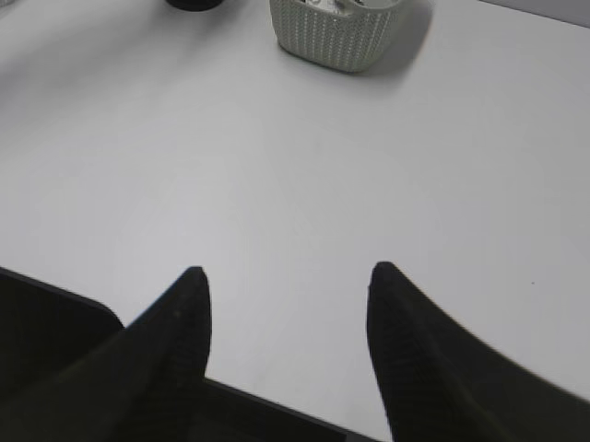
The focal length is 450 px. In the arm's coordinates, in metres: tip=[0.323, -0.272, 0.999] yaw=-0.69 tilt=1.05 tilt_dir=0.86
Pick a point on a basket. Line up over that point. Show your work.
Basket: pixel (345, 39)
Where the gripper would land: (273, 436)
Error right in the image ~ 0.068 m
Error up in the image ~ 0.362 m
Image right, in the arm's axes = (cos(yaw), sin(yaw)) = (cos(-0.69), sin(-0.69)) = (0.771, -0.637)
Image up, in the arm's axes = (-sin(yaw), cos(yaw)) = (0.637, 0.771)
Move = error right * image right + error up * image up = 0.068 * (0.771, -0.637) + 0.362 * (0.637, 0.771) = (0.283, 0.236) m
New position = tip + move = (0.323, -0.272) + (0.283, 0.236) = (0.606, -0.036) m
Length of the move = sqrt(0.283**2 + 0.236**2) = 0.368 m
Lined up before the move (within 0.02 m)? 0.368 >= 0.02, so no
